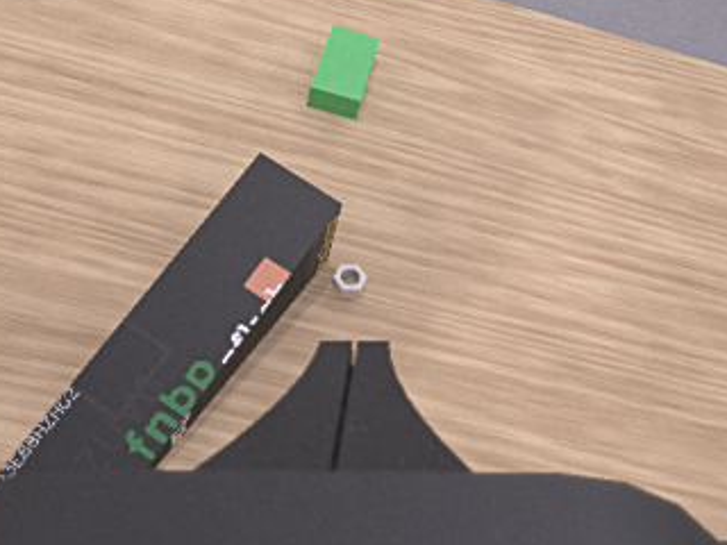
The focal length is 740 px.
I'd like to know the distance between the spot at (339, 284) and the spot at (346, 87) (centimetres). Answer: 11 cm.
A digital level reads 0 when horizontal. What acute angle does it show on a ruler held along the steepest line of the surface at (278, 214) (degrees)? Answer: 16°.
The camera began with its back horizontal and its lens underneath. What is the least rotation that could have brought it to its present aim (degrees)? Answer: 32°.
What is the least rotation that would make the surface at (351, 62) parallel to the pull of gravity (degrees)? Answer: 90°.
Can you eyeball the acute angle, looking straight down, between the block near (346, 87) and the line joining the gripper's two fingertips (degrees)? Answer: 80°.
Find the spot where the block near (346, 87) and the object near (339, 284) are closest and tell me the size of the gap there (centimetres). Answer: 9 cm.
